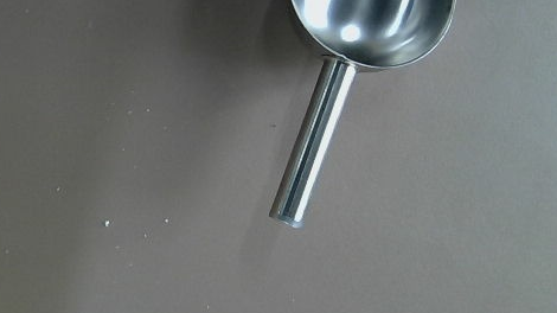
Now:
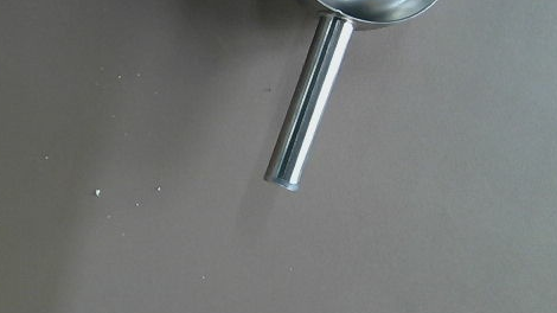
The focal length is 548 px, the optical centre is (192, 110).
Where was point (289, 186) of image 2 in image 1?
[294, 224]
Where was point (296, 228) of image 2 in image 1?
[299, 260]
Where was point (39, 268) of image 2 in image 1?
[49, 296]
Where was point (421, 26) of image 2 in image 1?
[421, 66]
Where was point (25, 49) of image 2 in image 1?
[39, 84]
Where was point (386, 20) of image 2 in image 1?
[388, 64]
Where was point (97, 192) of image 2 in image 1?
[107, 223]
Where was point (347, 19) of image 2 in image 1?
[350, 63]
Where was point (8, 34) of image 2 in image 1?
[24, 70]
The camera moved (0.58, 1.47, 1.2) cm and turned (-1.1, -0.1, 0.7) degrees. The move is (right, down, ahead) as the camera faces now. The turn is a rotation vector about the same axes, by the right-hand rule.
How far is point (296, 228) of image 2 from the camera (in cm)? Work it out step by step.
Match in image 1: (299, 260)
Lens distortion: small
Without the rotation = (299, 260) rotated by (1.1, 0.1, -0.7) degrees = (301, 247)
Disparity in y = 247 - 228 = 19 px
Pixels from centre = 247 - 110 = 137 px
Depth = (focal length × move down - pixels from centre × move ahead) / disparity = (548 × 1.47 - 137 × 1.2) / 19 = (805.56 - 164.4) / 19 = 641.16 / 19 = 33.7 cm
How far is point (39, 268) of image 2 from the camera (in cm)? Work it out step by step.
Match in image 1: (49, 296)
Lens distortion: small
Without the rotation = (49, 296) rotated by (1.1, 0.1, -0.7) degrees = (53, 286)
Disparity in y = 286 - 268 = 18 px
Pixels from centre = 286 - 110 = 176 px
Depth = (focal length × move down - pixels from centre × move ahead) / disparity = (548 × 1.47 - 176 × 1.2) / 18 = (805.56 - 211.2) / 18 = 594.36 / 18 = 33.0 cm
